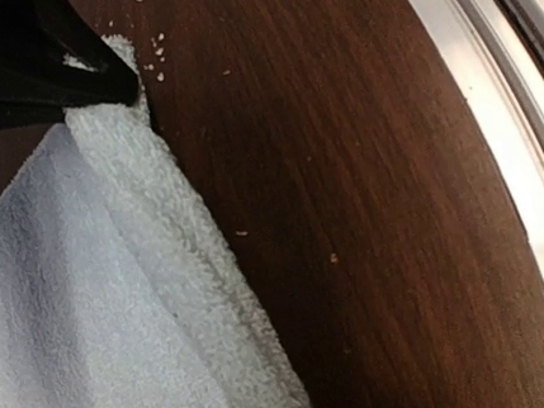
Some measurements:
**Question:** Distance of point (299, 286) from the lens (centimeters)?
**Answer:** 13.1 centimeters.

**Question:** For point (228, 52) and point (296, 265), whose distance to the camera is larger?
**Answer:** Point (228, 52).

**Question:** please estimate depth for point (90, 264)
Use centimeters.
**Answer:** 16.3 centimeters.

**Question:** Please tell me the depth of point (13, 114) as seen from the camera. Use centimeters.
**Answer:** 12.2 centimeters.

**Question:** So how far away from us is point (344, 327) in this picture (centimeters)?
**Answer:** 12.2 centimeters.

**Question:** Estimate how far from the lens point (202, 205) is. Use centimeters.
**Answer:** 13.9 centimeters.

